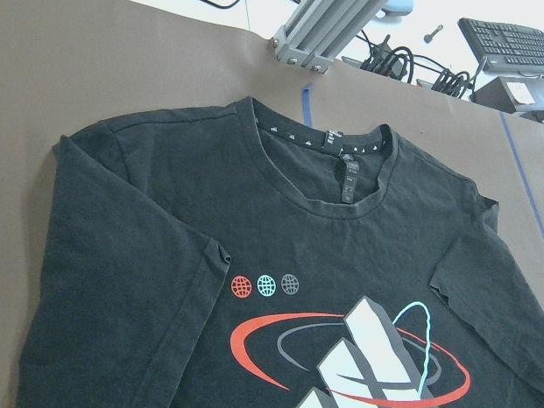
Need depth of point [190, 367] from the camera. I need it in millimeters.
286 millimeters

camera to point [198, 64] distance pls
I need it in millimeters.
394 millimeters

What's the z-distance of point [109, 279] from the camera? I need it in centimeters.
28 centimeters

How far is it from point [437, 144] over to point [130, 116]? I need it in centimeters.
40 centimeters

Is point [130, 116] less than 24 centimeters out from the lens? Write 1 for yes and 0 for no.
0

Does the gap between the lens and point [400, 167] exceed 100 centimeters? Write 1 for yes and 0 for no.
0

